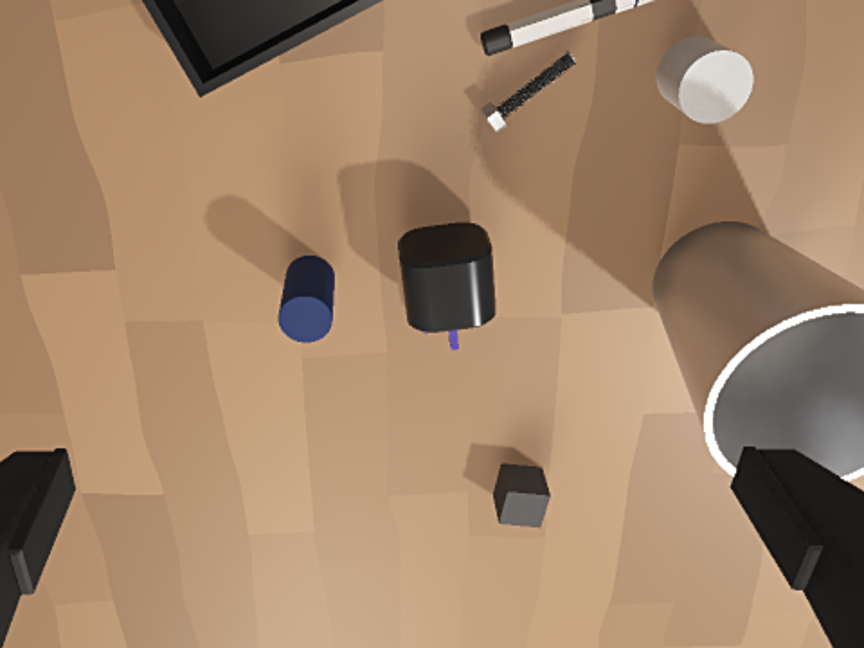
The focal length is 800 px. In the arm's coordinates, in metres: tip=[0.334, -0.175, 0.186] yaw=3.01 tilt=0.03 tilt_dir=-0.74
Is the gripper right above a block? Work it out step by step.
Block: at (521, 495)
Where the gripper would land: (375, 60)
Gap right in the image ~ 0.089 m
Gap up in the image ~ -0.235 m
Image right, in the arm's axes = (cos(yaw), sin(yaw)) = (cos(3.01), sin(3.01)) = (-0.991, 0.131)
Image up, in the arm's axes = (-sin(yaw), cos(yaw)) = (-0.131, -0.991)
Move = gap right * image right + gap up * image up = 0.089 * (-0.991, 0.131) + (-0.235) * (-0.131, -0.991) = (-0.057, 0.245) m
Target = tip + move = (0.334, -0.175) + (-0.057, 0.245) = (0.277, 0.070) m
Distance to move = sqrt((-0.057)**2 + 0.245**2) = 0.252 m
Lined up (within 0.02 m)? 0.252 >= 0.02, so no
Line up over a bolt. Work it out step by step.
Bolt: at (526, 92)
Where the gripper would land: (375, 60)
Gap right in the image ~ 0.069 m
Gap up in the image ~ -0.011 m
Image right, in the arm's axes = (cos(yaw), sin(yaw)) = (cos(3.01), sin(3.01)) = (-0.991, 0.131)
Image up, in the arm's axes = (-sin(yaw), cos(yaw)) = (-0.131, -0.991)
Move = gap right * image right + gap up * image up = 0.069 * (-0.991, 0.131) + (-0.011) * (-0.131, -0.991) = (-0.067, 0.020) m
Target = tip + move = (0.334, -0.175) + (-0.067, 0.020) = (0.267, -0.155) m
Distance to move = sqrt((-0.067)**2 + 0.020**2) = 0.070 m
Lined up to begin with (within 0.02 m)? 0.070 >= 0.02, so no
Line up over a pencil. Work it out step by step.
Pencil: at (551, 22)
Where the gripper would land: (375, 60)
Gap right in the image ~ 0.075 m
Gap up in the image ~ 0.019 m
Image right, in the arm's axes = (cos(yaw), sin(yaw)) = (cos(3.01), sin(3.01)) = (-0.991, 0.131)
Image up, in the arm's axes = (-sin(yaw), cos(yaw)) = (-0.131, -0.991)
Move = gap right * image right + gap up * image up = 0.075 * (-0.991, 0.131) + 0.019 * (-0.131, -0.991) = (-0.077, -0.009) m
Target = tip + move = (0.334, -0.175) + (-0.077, -0.009) = (0.257, -0.184) m
Distance to move = sqrt((-0.077)**2 + (-0.009)**2) = 0.078 m
Lined up to begin with (within 0.02 m)? 0.078 >= 0.02, so no
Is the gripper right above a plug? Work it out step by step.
Plug: at (447, 278)
Where the gripper would land: (375, 60)
Gap right in the image ~ 0.035 m
Gap up in the image ~ -0.087 m
Image right, in the arm's axes = (cos(yaw), sin(yaw)) = (cos(3.01), sin(3.01)) = (-0.991, 0.131)
Image up, in the arm's axes = (-sin(yaw), cos(yaw)) = (-0.131, -0.991)
Move = gap right * image right + gap up * image up = 0.035 * (-0.991, 0.131) + (-0.087) * (-0.131, -0.991) = (-0.023, 0.091) m
Target = tip + move = (0.334, -0.175) + (-0.023, 0.091) = (0.311, -0.084) m
Distance to move = sqrt((-0.023)**2 + 0.091**2) = 0.094 m
Lined up (within 0.02 m)? 0.094 >= 0.02, so no
